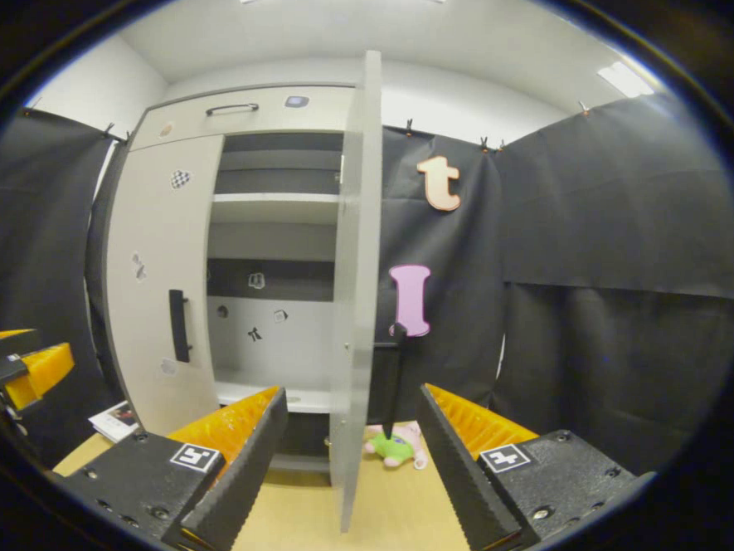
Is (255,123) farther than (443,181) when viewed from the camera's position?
No

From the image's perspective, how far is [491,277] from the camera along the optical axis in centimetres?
110.3

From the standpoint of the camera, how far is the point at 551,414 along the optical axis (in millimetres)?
739

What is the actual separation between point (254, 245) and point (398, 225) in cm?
53.5

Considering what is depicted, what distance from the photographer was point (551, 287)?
862mm

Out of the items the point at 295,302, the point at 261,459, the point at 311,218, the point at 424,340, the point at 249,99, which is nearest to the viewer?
the point at 261,459

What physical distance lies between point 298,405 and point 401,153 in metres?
1.112

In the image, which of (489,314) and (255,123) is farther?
(489,314)

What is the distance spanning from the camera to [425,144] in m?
1.081

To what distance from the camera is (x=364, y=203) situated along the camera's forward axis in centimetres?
18.0

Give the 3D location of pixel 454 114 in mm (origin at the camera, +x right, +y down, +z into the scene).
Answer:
(482, -988, 1130)

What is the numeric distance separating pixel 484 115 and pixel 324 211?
1340 millimetres

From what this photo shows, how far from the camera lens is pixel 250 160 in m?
0.591

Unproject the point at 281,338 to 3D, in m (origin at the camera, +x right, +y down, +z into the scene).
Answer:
(-0.266, 0.224, 0.777)

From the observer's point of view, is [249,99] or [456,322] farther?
[456,322]

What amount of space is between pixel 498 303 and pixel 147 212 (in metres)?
1.293

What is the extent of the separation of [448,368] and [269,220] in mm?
979

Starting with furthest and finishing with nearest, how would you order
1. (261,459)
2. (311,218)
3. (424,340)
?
(424,340) > (311,218) > (261,459)

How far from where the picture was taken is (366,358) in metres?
0.189

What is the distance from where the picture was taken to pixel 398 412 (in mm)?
1035

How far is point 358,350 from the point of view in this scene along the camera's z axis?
0.188 m

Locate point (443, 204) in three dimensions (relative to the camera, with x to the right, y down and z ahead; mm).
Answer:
(322, -339, 1050)

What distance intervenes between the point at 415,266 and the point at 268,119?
0.769m
